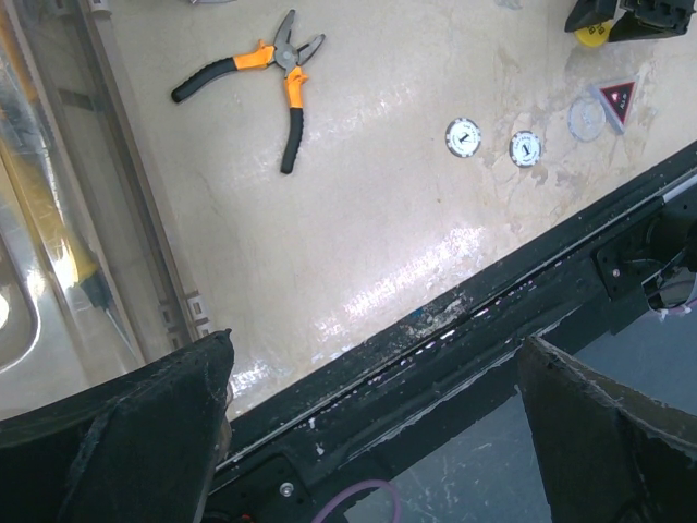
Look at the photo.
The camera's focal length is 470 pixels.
farther one between point (532,475) and point (72,428):
Point (532,475)
spatial distance point (667,238) to point (329,265):
0.395 meters
point (329,265) z distance from camera:
0.466 meters
point (144,247) z-depth:
0.310 meters
point (667,238) depth value:
0.508 meters
point (583,84) distance from lens:
0.510 meters
point (419,224) depth:
0.483 meters
